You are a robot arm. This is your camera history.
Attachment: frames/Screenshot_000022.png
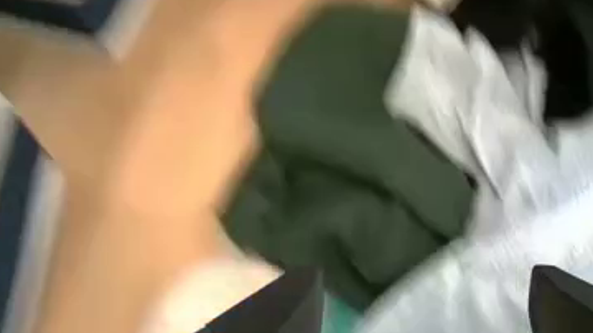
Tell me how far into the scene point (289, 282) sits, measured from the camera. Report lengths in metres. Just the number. 0.095
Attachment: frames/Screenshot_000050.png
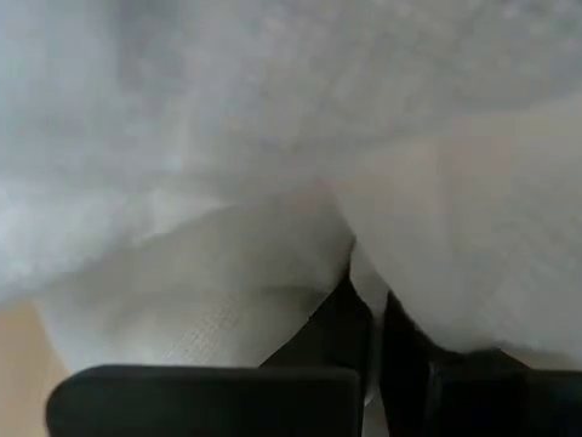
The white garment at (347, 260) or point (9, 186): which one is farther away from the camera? point (9, 186)
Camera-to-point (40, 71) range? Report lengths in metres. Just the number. 0.115
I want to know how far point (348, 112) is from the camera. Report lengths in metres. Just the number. 0.092
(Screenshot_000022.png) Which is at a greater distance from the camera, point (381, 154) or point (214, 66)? point (214, 66)
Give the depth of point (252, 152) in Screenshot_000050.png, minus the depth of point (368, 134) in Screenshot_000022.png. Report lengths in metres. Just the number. -0.232
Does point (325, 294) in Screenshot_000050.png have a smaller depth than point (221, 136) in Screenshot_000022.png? yes
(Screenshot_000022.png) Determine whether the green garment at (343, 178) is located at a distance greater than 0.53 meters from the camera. no
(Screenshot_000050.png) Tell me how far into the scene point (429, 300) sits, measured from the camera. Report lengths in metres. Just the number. 0.084
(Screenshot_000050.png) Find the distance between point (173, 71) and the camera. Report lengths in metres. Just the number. 0.107
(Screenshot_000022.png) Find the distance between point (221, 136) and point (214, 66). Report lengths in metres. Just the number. 0.059
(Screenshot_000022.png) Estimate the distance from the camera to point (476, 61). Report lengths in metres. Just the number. 0.358
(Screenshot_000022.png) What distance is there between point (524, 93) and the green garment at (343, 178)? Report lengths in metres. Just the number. 0.140
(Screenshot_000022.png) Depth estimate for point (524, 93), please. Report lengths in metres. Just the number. 0.348
